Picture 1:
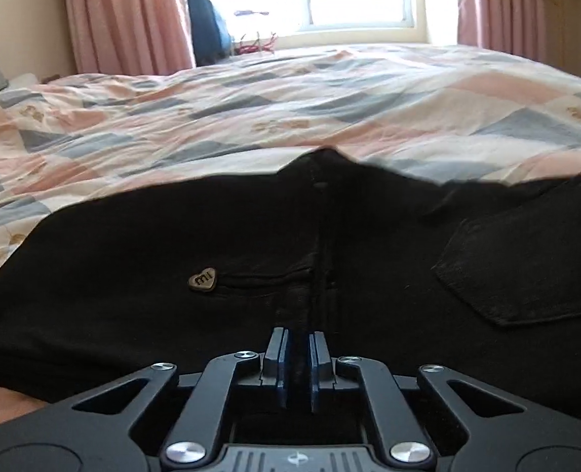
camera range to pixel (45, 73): 160.9 cm
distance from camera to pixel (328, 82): 78.9 cm
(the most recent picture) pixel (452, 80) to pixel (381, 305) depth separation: 36.9 cm
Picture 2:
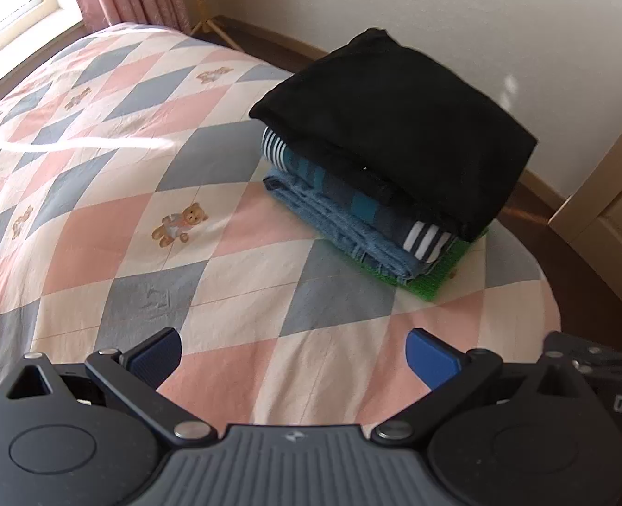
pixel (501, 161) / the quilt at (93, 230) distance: 53.1 cm
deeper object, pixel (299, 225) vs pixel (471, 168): pixel (299, 225)
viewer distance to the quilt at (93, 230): 42.9 cm
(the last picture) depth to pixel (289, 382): 36.8 cm
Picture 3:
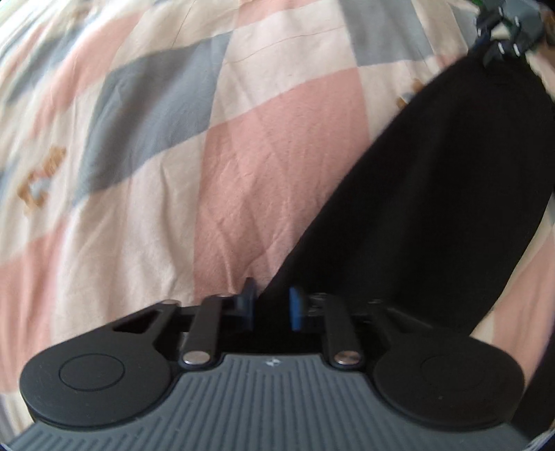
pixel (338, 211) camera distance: 14.6 cm
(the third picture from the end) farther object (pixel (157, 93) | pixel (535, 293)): pixel (157, 93)
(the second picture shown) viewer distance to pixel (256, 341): 38.9 cm
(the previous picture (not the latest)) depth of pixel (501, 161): 31.0 cm
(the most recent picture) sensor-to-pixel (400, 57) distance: 17.7 cm
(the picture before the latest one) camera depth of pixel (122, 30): 80.6 cm
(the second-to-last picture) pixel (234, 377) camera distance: 37.0 cm
